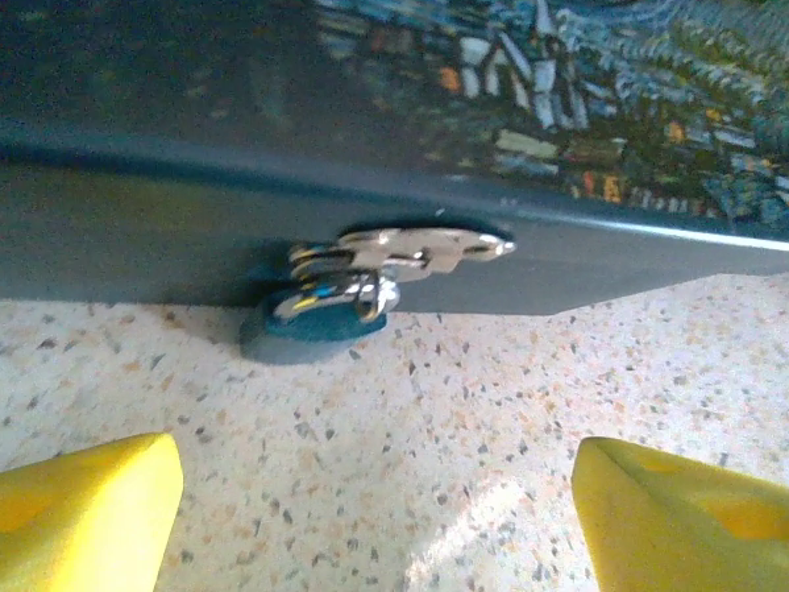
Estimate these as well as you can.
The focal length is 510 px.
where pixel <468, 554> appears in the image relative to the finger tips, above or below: Below.
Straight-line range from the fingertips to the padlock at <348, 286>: 3cm.
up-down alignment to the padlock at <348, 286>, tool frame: Up by 3cm.
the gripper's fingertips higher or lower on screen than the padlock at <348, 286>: Lower.
